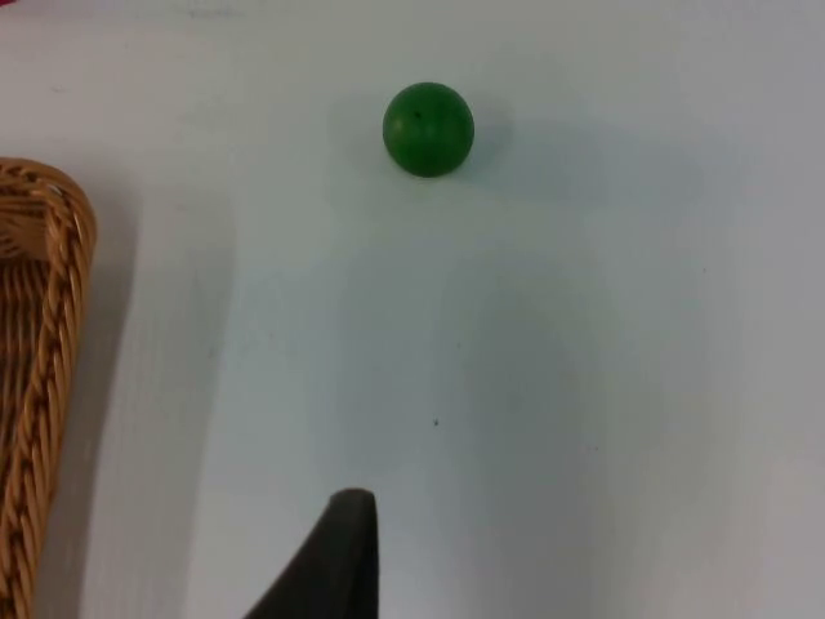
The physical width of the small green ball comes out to 43mm.
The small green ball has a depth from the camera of 365mm.
